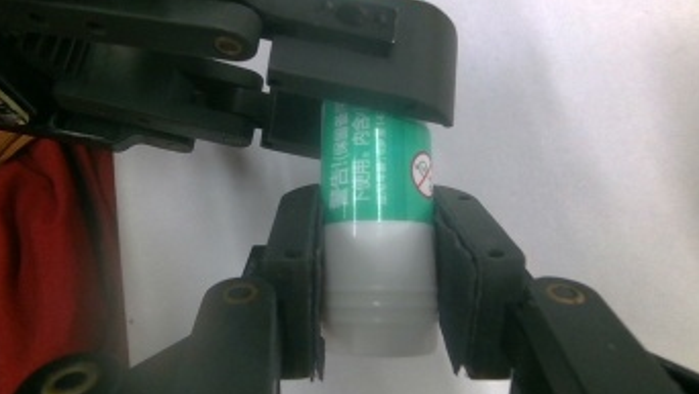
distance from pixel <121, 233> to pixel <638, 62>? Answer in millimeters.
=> 206mm.
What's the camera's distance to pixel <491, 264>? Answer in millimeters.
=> 66mm.
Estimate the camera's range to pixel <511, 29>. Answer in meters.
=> 0.165m.
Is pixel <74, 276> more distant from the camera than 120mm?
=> Yes.
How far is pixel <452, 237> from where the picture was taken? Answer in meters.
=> 0.075m.
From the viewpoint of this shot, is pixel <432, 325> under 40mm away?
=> No.
